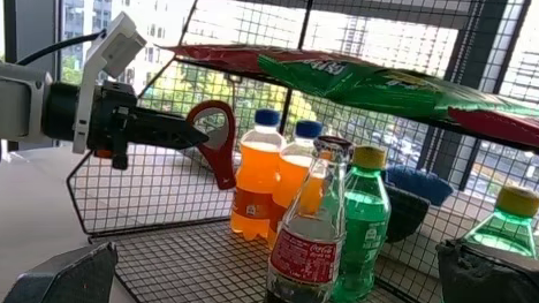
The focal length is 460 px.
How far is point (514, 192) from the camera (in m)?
0.343
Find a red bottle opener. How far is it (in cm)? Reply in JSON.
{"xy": [217, 150], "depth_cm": 42.9}
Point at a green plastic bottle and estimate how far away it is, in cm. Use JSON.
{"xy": [367, 202], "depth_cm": 41.1}
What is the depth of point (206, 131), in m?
0.413
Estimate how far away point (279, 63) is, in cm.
31.3
